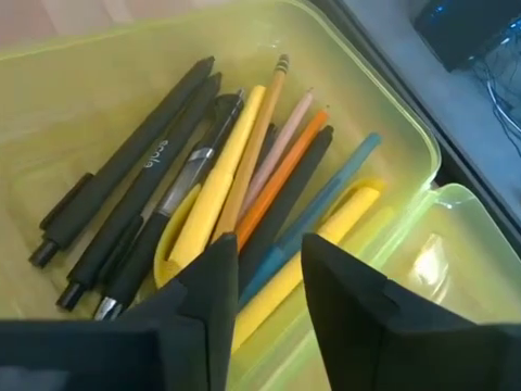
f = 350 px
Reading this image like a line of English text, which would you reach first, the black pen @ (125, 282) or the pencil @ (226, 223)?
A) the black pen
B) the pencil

A

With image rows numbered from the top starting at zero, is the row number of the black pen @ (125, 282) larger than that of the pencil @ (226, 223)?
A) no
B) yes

B

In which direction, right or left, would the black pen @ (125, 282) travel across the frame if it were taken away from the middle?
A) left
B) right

A

